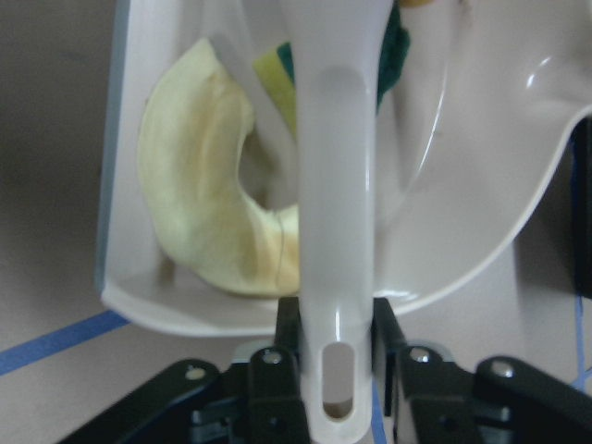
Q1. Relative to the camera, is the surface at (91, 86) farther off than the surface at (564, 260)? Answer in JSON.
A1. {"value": false}

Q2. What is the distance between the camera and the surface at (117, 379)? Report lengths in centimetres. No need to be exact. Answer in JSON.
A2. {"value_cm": 20}

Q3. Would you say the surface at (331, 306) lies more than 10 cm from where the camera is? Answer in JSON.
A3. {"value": true}

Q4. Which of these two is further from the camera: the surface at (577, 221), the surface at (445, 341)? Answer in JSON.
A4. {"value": "surface at (577, 221)"}

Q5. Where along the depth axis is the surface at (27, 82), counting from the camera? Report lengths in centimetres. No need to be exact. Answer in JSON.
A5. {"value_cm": 17}

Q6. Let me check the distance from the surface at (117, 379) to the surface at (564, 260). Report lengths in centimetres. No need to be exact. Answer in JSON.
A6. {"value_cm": 36}

